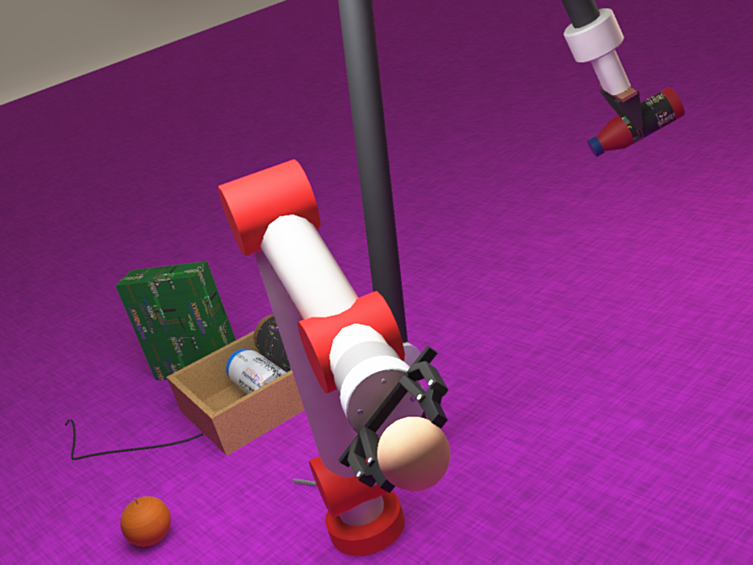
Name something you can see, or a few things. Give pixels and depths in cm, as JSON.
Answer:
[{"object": "ball", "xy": [413, 454], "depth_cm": 65.6}]

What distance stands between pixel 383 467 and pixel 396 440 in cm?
2.5

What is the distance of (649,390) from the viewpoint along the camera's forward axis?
50.74 inches

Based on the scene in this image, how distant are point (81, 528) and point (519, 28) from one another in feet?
9.744

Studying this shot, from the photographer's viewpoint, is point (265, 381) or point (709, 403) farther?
point (265, 381)

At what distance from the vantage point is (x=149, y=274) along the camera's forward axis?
160.9 cm

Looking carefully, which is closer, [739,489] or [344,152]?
[739,489]

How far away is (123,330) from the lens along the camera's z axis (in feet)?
6.372

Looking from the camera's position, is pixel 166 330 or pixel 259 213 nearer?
pixel 259 213

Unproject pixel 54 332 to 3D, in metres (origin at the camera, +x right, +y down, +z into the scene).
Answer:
(-0.749, 0.117, 2.024)

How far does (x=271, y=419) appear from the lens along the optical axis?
1.438 meters

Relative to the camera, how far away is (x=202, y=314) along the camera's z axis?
1.585 meters

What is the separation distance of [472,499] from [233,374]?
53.8 centimetres

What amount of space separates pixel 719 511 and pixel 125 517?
78.9 centimetres

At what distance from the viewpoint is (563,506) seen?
3.675ft

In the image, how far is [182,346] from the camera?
163.3cm

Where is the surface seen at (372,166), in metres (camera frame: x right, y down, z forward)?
(-0.005, -0.147, 1.101)

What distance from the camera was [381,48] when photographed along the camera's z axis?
159.04 inches
